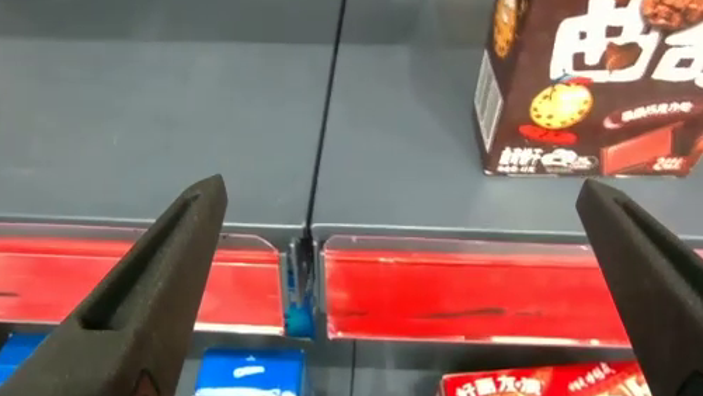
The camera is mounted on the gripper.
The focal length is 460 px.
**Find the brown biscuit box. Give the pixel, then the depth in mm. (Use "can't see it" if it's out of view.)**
627,68, 151 mm

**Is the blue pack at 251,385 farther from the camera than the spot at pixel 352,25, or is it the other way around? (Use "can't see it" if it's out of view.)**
the blue pack at 251,385

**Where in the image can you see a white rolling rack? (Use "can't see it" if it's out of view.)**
can't see it

